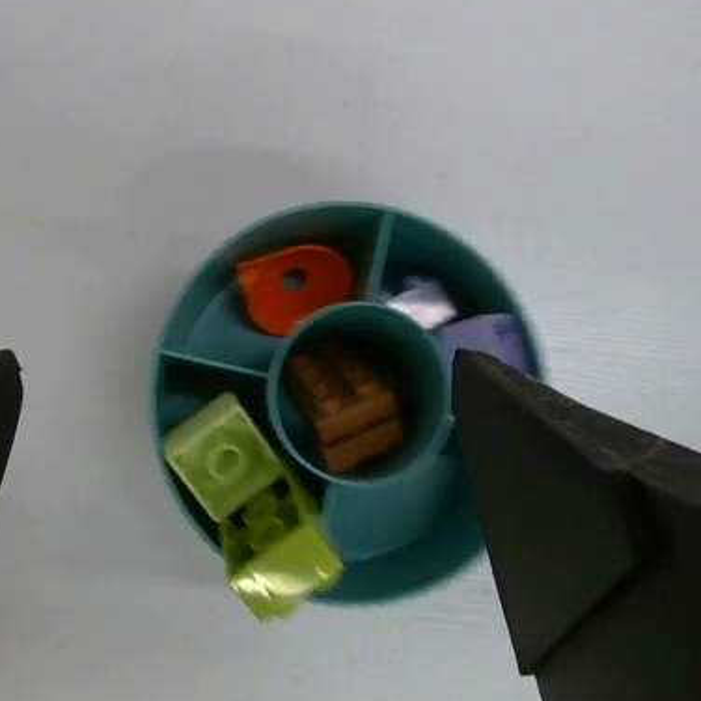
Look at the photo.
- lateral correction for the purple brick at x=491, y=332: right
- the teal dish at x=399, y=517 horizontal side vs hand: right
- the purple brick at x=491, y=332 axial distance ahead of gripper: 6.9 centimetres
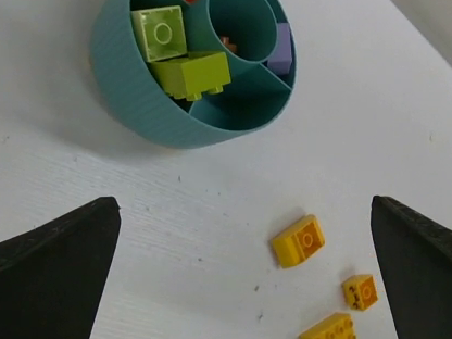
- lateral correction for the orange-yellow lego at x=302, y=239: right
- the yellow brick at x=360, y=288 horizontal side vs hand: right
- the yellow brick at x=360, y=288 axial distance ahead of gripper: 10.8 centimetres
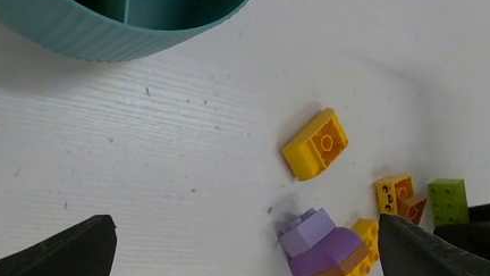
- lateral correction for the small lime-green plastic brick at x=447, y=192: right
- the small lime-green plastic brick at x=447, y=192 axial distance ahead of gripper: 20.3 centimetres
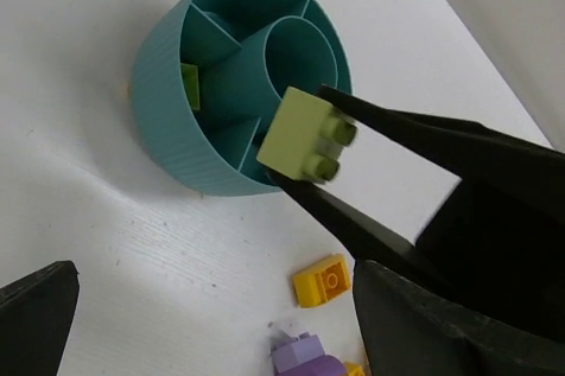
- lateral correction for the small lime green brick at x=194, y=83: left
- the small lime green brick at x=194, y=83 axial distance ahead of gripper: 19.0 centimetres
